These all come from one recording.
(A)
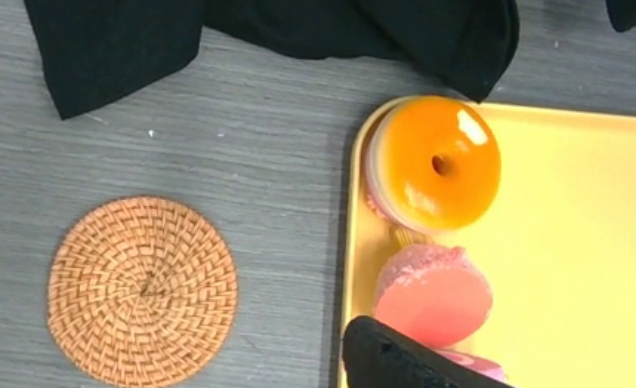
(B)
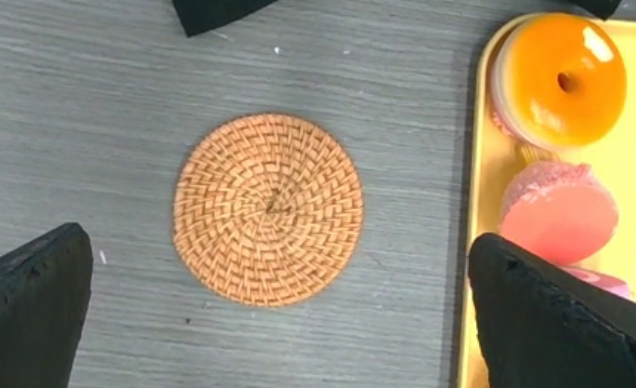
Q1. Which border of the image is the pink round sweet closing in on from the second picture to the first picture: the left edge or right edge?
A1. left edge

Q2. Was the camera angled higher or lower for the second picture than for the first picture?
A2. lower

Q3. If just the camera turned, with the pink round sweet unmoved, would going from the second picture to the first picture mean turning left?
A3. no

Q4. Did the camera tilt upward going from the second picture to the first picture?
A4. yes

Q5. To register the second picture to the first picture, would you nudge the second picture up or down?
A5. down

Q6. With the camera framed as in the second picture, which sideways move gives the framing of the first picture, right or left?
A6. right

